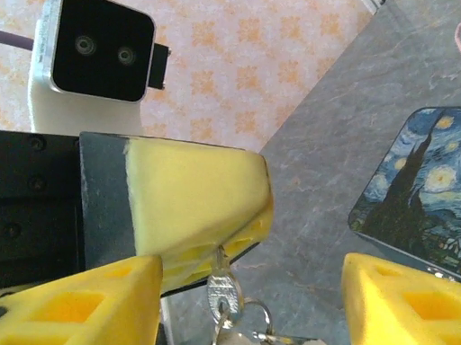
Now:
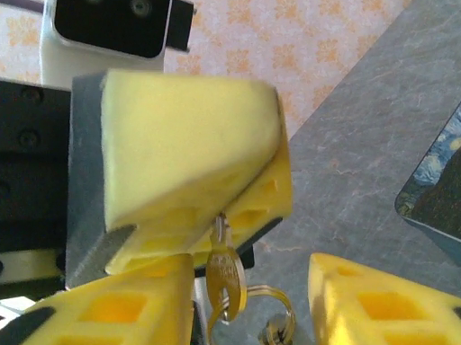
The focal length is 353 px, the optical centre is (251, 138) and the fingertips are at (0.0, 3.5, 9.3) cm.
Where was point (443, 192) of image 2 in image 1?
[389, 209]
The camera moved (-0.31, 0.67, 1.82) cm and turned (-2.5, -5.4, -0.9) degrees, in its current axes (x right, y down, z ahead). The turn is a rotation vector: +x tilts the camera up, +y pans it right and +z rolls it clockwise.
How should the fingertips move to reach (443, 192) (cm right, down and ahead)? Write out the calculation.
Same point in image 1: (389, 209)
Lens distortion: small, but the shift is too small to rely on once the turn is undone
Estimated depth ≈ 23.9 cm
Right of the camera = (x - centre x) × depth / focal length = (443 - 251) × 23.9 / 353 = 13.0 cm
Down from the camera = (y - centre y) × depth / focal length = (192 - 138) × 23.9 / 353 = 3.7 cm
From the fingertips = (right, down, depth) - fingertips = (13.0, 3.7, 23.9) - (0.0, 3.5, 9.3) = (13.0, 0.2, 14.6) cm
Between the fingers? no
